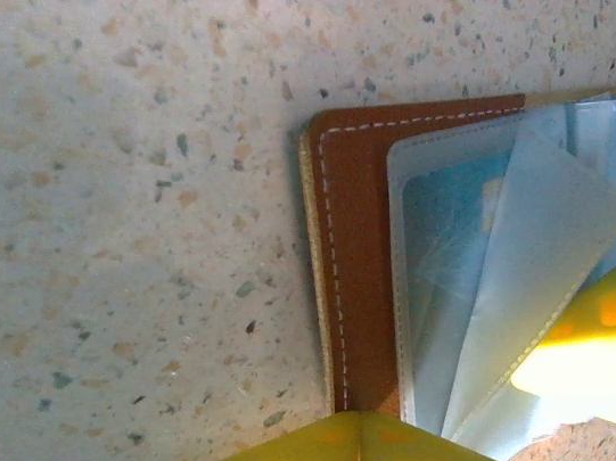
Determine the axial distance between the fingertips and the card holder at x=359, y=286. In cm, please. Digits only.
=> 0.7
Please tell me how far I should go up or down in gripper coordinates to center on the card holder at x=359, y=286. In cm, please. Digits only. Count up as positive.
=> 3.2
